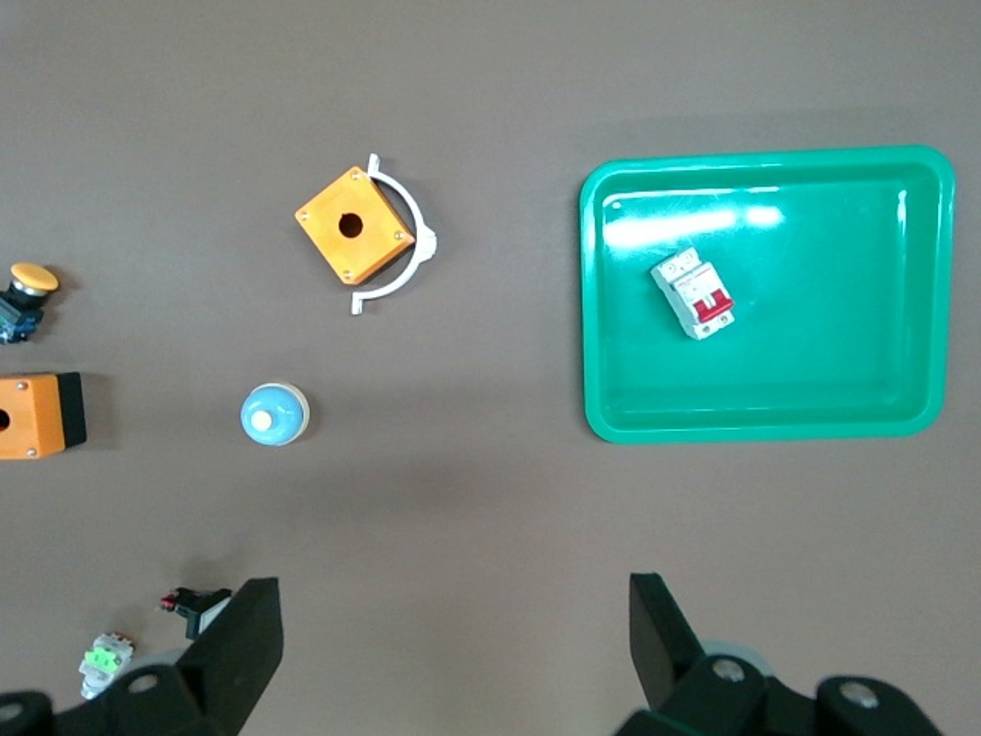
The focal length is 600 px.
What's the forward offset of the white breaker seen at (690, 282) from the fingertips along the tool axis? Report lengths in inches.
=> 14.0 in more.
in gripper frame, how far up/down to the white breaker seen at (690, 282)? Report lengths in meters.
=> It's 0.094 m up in the gripper's frame.
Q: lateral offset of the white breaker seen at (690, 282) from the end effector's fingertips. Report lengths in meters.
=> Probably 0.182 m right.
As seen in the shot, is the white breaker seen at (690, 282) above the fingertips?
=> Yes.
